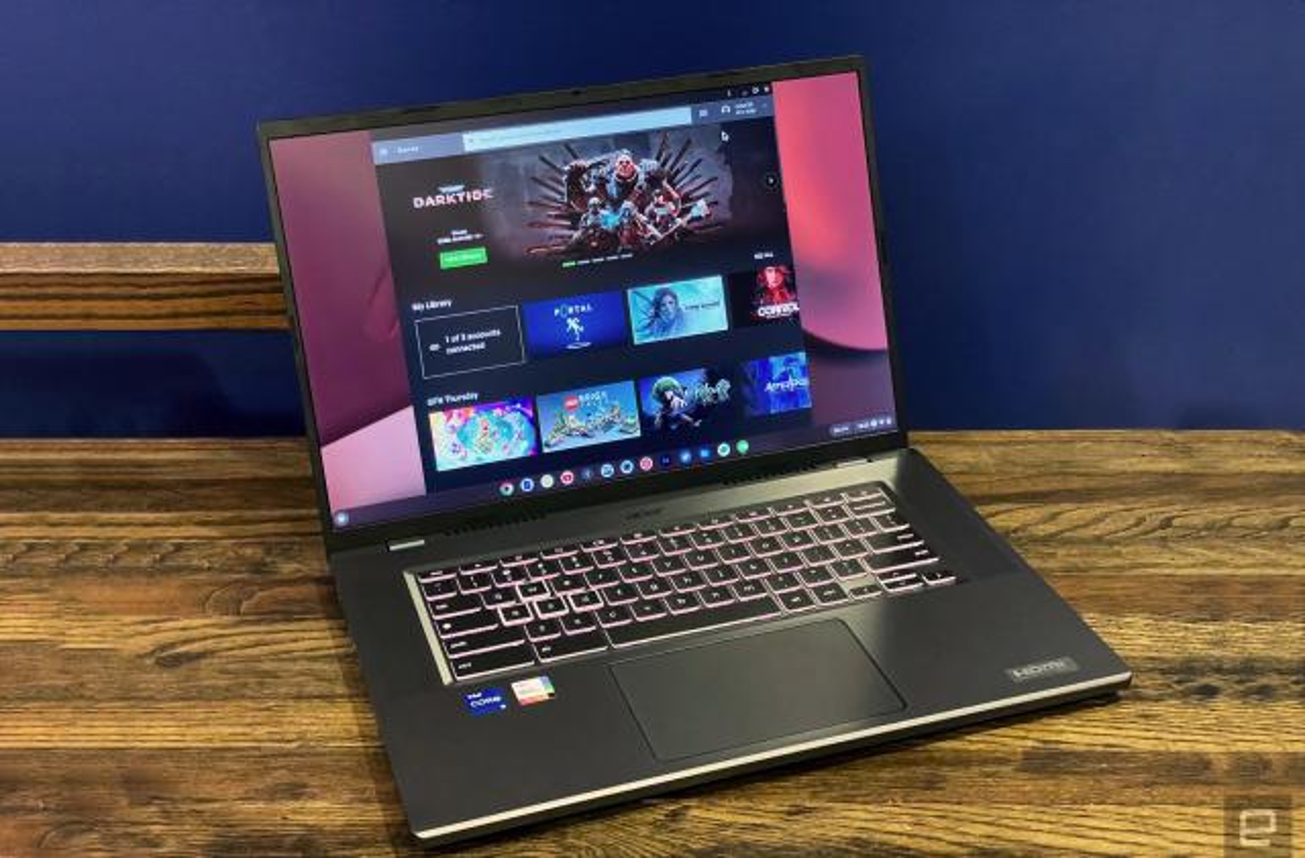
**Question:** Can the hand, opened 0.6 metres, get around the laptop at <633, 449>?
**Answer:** yes

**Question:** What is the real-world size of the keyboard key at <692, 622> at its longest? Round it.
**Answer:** approx. 0.1 metres

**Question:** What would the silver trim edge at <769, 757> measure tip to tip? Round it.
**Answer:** approx. 0.4 metres

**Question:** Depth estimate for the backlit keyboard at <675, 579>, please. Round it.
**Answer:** approx. 1.4 metres

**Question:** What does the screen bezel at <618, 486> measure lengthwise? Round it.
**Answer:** approx. 0.3 metres

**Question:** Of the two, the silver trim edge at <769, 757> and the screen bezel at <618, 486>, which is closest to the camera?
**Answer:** the silver trim edge

